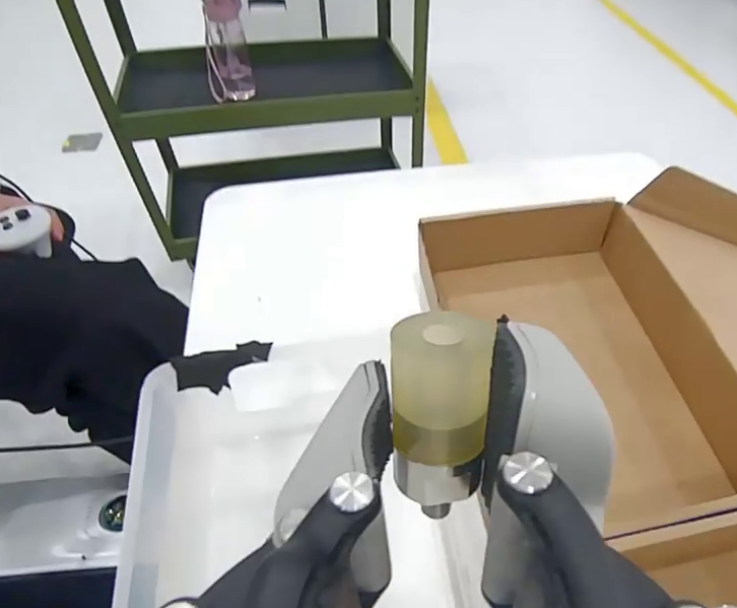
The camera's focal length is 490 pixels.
The front-to-back separation from the spot at pixel x=237, y=470 back to the spot at pixel x=527, y=200 is 7.8 in.
Checking the spot at pixel x=387, y=166 against the spot at pixel x=681, y=46, the one with less depth is the spot at pixel x=387, y=166.
Measured from the camera, the spot at pixel x=539, y=301 is 18.7 in away.
Of the spot at pixel x=457, y=369 and the spot at pixel x=635, y=283, nearest the camera position is the spot at pixel x=457, y=369.
As the crow flies, the spot at pixel x=237, y=470 to the spot at pixel x=539, y=301 is 12.4 in.
